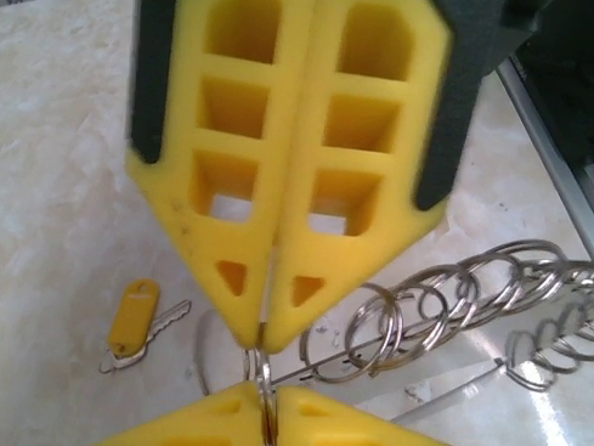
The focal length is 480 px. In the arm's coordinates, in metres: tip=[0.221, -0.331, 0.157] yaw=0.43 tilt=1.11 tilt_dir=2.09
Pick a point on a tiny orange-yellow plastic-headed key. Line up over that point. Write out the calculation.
Tiny orange-yellow plastic-headed key: at (133, 321)
Going straight down, the gripper lands at: (272, 408)
Gap right in the image ≈ -0.102 m
Gap up in the image ≈ 0.093 m
Image right, in the arm's axes = (cos(yaw), sin(yaw)) = (cos(0.43), sin(0.43)) = (0.909, 0.417)
Image up, in the arm's axes = (-sin(yaw), cos(yaw)) = (-0.417, 0.909)
Move = gap right · image right + gap up · image up = -0.102 · (0.909, 0.417) + 0.093 · (-0.417, 0.909) = (-0.131, 0.042) m
Target = tip + move = (0.221, -0.331) + (-0.131, 0.042) = (0.090, -0.289) m
Length of the move = √((-0.131)² + 0.042²) = 0.138 m
Lined up before moving (within 0.02 m)? 0.138 ≥ 0.02, so no
